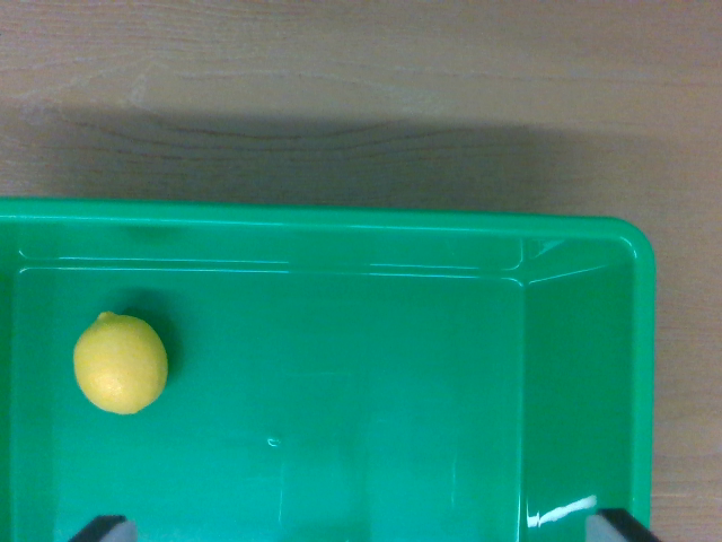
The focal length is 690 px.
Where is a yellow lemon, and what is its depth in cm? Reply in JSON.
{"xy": [120, 363], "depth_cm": 41.2}
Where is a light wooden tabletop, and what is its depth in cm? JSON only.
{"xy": [361, 90], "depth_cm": 47.4}
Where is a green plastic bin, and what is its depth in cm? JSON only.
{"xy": [580, 338], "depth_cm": 40.6}
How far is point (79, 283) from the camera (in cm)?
46.1
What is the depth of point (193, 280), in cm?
46.5
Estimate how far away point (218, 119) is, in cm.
47.0
